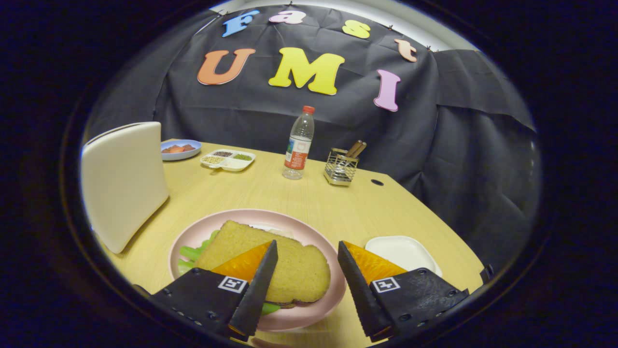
1. Is the wooden table located at (x=309, y=203) more remote from the camera than the pink plate located at (x=333, y=289)? (yes/no)
Yes.
2. Is the divided white dish located at (x=228, y=160) more remote from the camera than the white tray located at (x=401, y=250)? (yes/no)
Yes.
3. Is the spot at (x=338, y=112) more remote from the camera than the spot at (x=280, y=184)? (yes/no)
Yes.
4. Is the spot at (x=414, y=127) more remote from the camera than the spot at (x=289, y=279)? (yes/no)
Yes.
5. Is the spot at (x=247, y=278) more remote from the camera than the spot at (x=355, y=66)? (yes/no)
No.
6. Quick one: depth of the spot at (x=297, y=166)? No need to be exact. Say it as you would aloud.
Forty-four centimetres.
